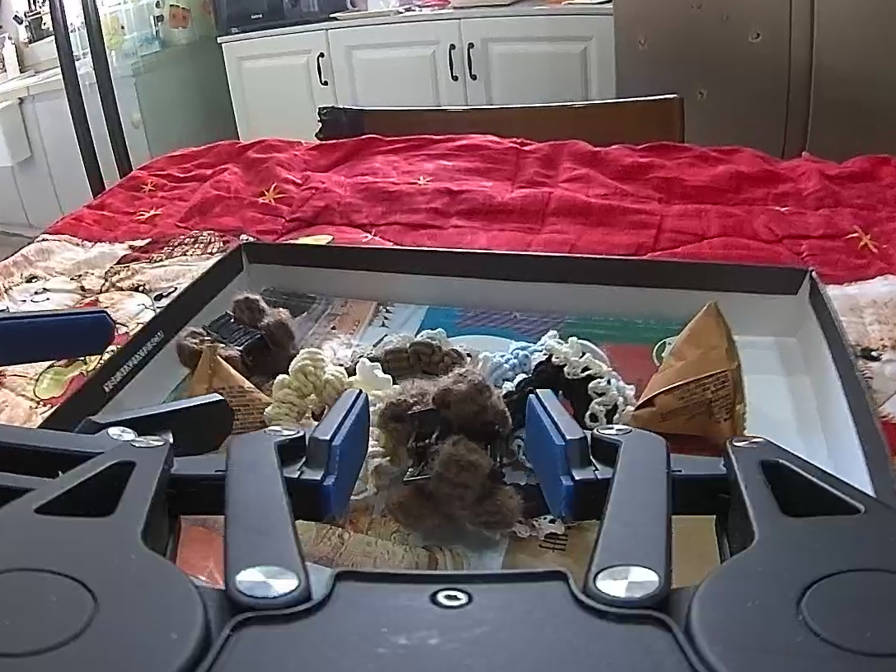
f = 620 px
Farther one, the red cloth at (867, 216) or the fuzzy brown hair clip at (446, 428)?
The red cloth
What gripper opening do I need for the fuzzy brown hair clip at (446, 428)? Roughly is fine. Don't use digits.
Thirty-eight millimetres
